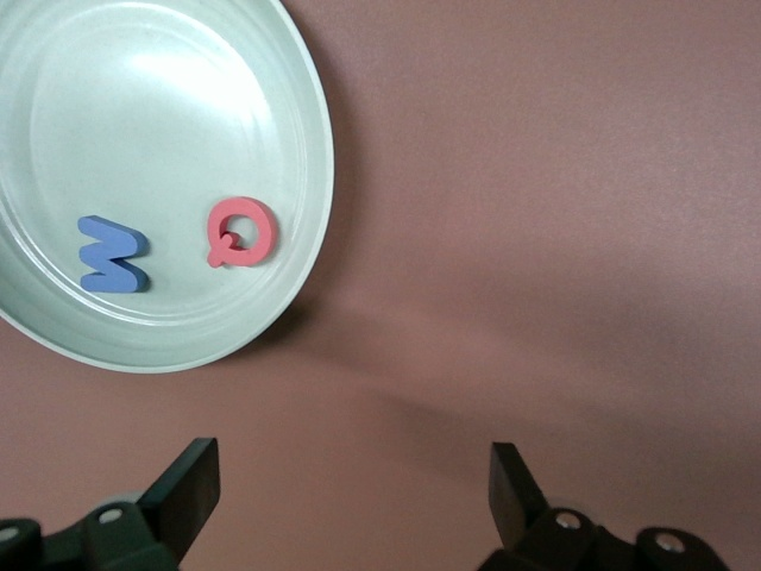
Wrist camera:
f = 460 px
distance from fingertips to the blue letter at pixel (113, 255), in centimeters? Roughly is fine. 16 centimeters
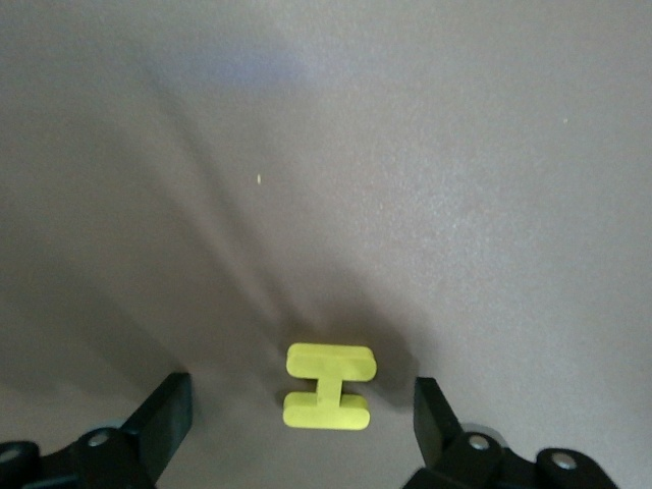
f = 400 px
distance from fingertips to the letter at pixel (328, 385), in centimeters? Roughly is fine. 3 centimeters
